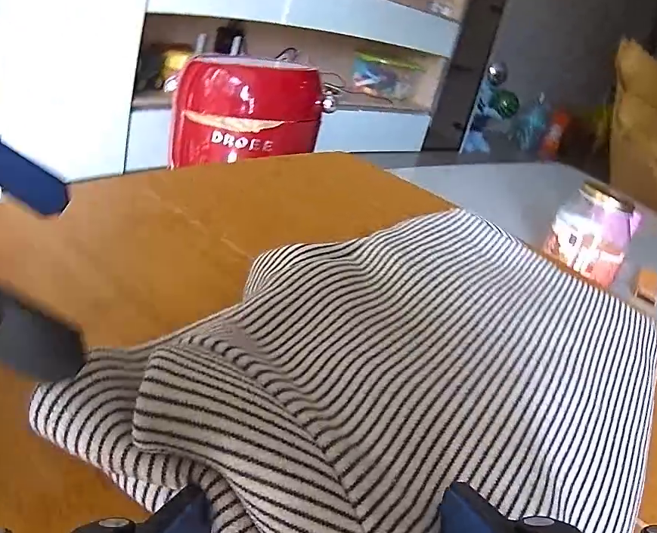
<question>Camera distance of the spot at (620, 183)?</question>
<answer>It's about 2.19 m away.</answer>
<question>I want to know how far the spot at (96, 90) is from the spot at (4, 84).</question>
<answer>0.30 m or so.</answer>
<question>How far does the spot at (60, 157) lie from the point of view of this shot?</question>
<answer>1.64 m.</answer>
